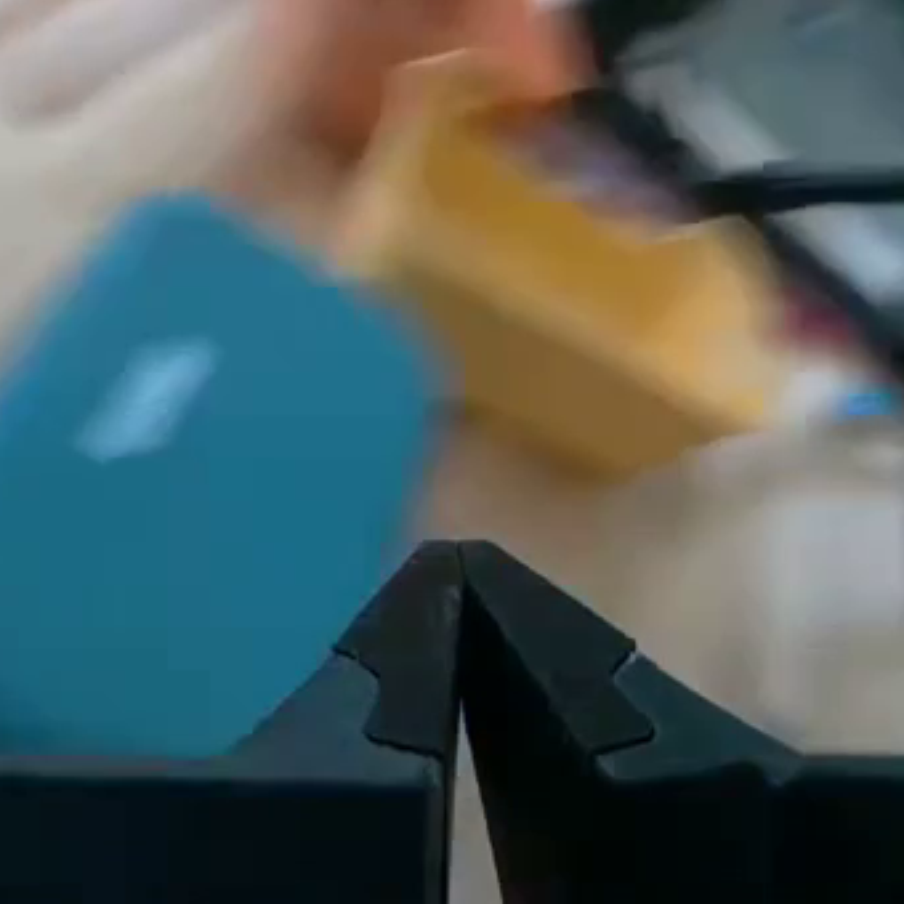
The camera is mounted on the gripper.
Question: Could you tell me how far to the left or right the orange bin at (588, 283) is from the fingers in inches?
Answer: Right by 3.9 in.

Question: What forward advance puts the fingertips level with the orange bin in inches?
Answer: 14.7 in.

